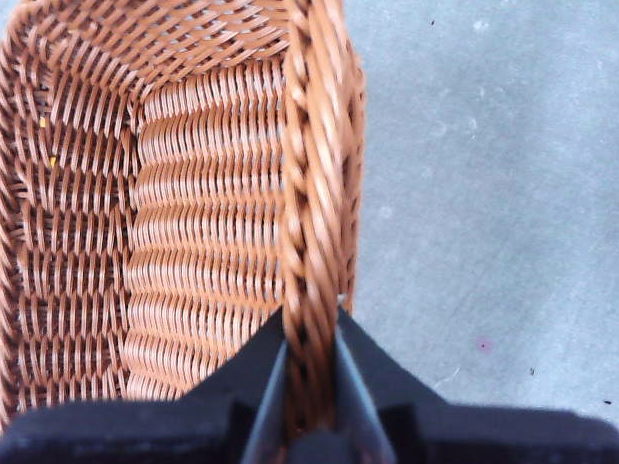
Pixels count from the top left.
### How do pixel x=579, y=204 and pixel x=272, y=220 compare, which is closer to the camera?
pixel x=272, y=220

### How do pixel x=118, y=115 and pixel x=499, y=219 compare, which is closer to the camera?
pixel x=118, y=115

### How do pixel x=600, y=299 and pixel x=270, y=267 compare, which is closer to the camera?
pixel x=270, y=267

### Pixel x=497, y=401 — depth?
roughly 32.6 cm

